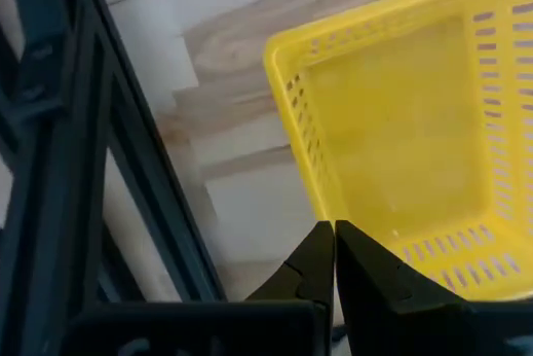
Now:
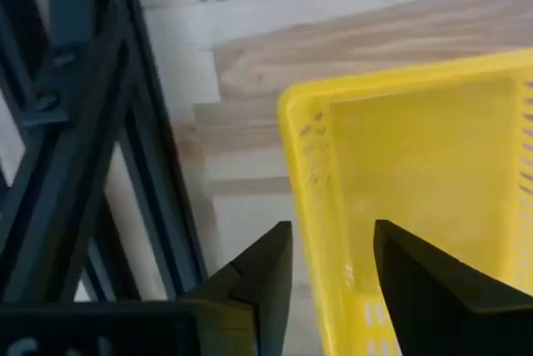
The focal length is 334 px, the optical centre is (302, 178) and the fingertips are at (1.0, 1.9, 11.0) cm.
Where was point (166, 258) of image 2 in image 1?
[171, 253]
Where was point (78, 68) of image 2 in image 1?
[59, 57]
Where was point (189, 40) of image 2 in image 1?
[159, 29]
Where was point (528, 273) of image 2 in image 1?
[510, 212]
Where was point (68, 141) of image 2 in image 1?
[64, 128]
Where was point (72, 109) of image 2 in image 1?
[62, 94]
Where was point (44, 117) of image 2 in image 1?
[35, 106]
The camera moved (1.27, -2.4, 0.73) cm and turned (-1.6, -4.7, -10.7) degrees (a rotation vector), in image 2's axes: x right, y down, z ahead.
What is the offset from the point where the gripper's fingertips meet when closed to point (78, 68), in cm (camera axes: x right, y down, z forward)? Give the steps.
Match in image 1: (59, 57)
Lens distortion: small
Corrected for the turn = (59, 57) rotated by (1.6, 4.7, 10.7) degrees = (122, 14)
Shift in y = 14 - 68 = -54 px
Pixels from centre = 14 - 178 = -164 px
Depth = (focal length * move down - pixels from centre * move ahead) / shift = (334 * (-2.4) - (-164) * 0.73) / (-54) = (-801.6 - (-119.72)) / (-54) = -681.88 / (-54) = 12.6 cm
Right of the camera: about -8.6 cm
Down from the camera: about -4.2 cm
From the fingertips = (right, down, depth) - fingertips = (-8.6, -4.2, 12.6) - (1.0, 1.9, 11.0) = (-9.6, -6.1, 1.6) cm
Would the fingertips close on that exact spot? no
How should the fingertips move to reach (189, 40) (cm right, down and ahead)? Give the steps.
Match in image 1: (159, 29)
Lens distortion: small
Corrected for the turn = (159, 29) rotated by (1.6, 4.7, 10.7) degrees = (219, 1)
Shift in y = 1 - 40 = -39 px
Pixels from centre = 1 - 178 = -177 px
Depth = (focal length * move down - pixels from centre * move ahead) / shift = (334 * (-2.4) - (-177) * 0.73) / (-39) = (-801.6 - (-129.21)) / (-39) = -672.39 / (-39) = 17.2 cm
Right of the camera = (x - centre x) * depth / focal length = (189 - 302) * 17.2 / 334 = -5.8 cm
Down from the camera = (y - centre y) * depth / focal length = (40 - 178) * 17.2 / 334 = -7.1 cm
From the fingertips = (right, down, depth) - fingertips = (-5.8, -7.1, 17.2) - (1.0, 1.9, 11.0) = (-6.8, -9.0, 6.2) cm
Would the fingertips close on that exact spot? no
